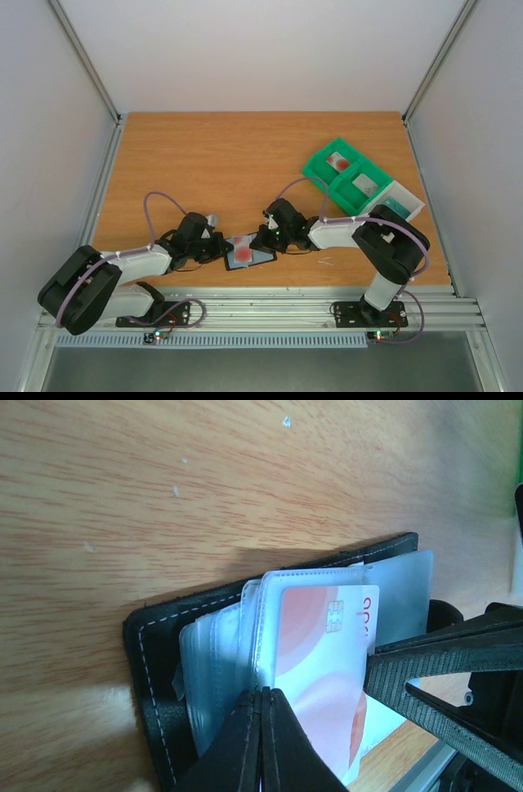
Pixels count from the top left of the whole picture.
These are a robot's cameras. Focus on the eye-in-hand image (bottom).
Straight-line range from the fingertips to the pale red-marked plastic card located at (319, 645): 0.029 metres.
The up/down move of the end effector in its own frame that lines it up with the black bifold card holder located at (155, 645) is 0.028 metres up.
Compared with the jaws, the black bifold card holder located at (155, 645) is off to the left.
